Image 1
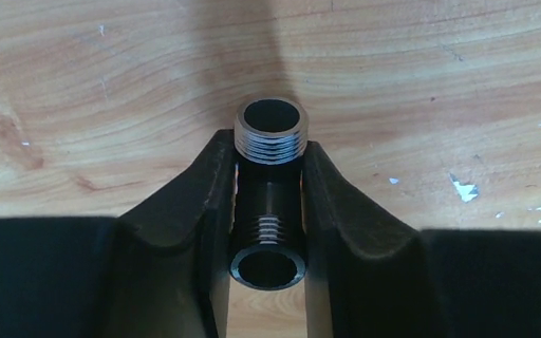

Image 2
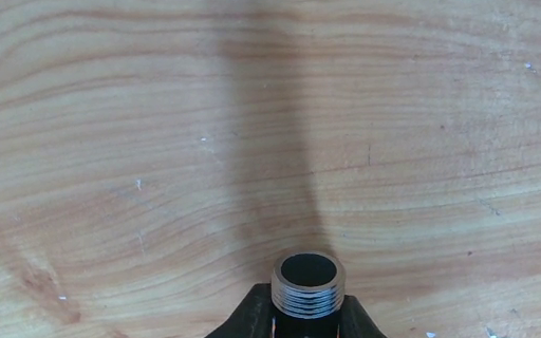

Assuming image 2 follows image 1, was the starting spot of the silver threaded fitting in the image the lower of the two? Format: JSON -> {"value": "no"}
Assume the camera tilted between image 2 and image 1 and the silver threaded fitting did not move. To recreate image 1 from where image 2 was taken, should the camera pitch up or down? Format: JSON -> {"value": "down"}
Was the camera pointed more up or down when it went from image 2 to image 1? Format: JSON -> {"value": "down"}
